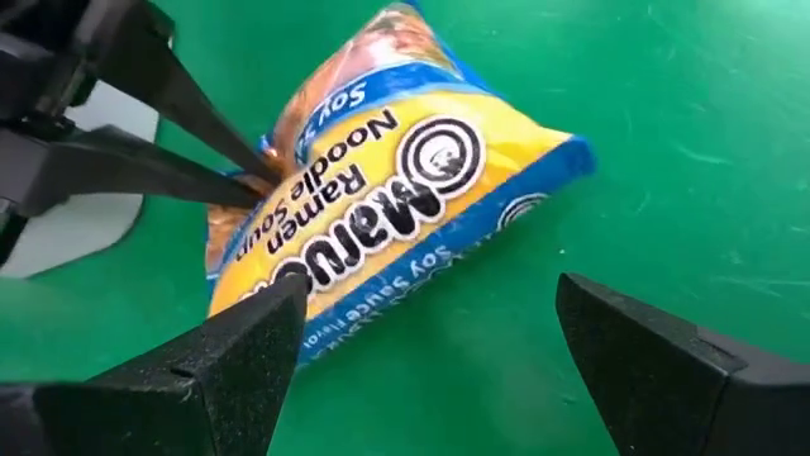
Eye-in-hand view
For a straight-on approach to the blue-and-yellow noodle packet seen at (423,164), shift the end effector 0.5 centimetres to the left and 3.3 centimetres up.
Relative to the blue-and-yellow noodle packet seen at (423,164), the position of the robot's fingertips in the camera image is lower.
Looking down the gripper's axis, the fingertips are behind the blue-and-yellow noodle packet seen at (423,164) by 1.5 centimetres.
